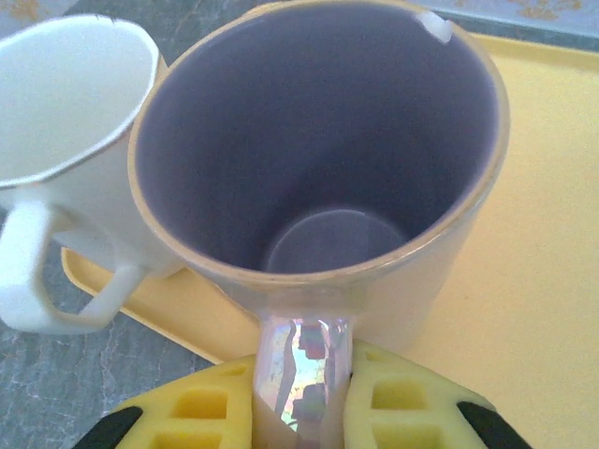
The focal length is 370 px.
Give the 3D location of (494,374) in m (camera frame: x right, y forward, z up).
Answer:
(0.091, 0.166, -0.068)

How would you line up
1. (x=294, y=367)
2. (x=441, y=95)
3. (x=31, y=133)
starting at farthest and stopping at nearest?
(x=31, y=133), (x=441, y=95), (x=294, y=367)

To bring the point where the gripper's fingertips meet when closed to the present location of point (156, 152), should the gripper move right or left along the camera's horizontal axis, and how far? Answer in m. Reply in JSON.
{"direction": "left", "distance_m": 0.036}

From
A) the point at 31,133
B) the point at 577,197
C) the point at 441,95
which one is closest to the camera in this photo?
the point at 441,95

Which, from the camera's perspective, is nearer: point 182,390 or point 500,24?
point 182,390

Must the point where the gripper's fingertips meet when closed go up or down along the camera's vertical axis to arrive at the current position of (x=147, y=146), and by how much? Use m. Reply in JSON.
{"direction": "up", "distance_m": 0.054}

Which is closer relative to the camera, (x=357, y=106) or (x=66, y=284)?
(x=357, y=106)

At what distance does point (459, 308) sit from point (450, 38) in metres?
0.135

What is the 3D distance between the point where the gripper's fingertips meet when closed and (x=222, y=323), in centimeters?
10.7

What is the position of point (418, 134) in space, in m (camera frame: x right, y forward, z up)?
(0.040, 0.117, 0.029)

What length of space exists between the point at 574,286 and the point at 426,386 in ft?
0.523

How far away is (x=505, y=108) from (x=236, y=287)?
6.3 cm

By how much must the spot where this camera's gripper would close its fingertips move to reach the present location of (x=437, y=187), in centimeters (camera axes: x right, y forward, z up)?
(4.5, 2.6, 4.7)

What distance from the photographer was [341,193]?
17.1 centimetres

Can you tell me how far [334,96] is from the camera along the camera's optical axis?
126 mm

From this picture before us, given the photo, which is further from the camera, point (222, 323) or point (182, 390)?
point (222, 323)

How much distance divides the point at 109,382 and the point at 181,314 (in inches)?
1.92

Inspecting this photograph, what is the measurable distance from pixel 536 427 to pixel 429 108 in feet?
0.473

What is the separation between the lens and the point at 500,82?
76 mm

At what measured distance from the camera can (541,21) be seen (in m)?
0.343

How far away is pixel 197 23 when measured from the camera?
0.336 metres

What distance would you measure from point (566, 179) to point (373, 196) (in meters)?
0.127

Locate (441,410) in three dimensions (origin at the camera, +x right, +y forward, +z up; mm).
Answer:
(24, 60, -31)

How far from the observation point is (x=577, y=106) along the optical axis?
0.231m

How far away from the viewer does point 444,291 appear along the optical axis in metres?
0.187

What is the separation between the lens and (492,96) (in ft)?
0.248

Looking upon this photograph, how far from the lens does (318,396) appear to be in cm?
6.6
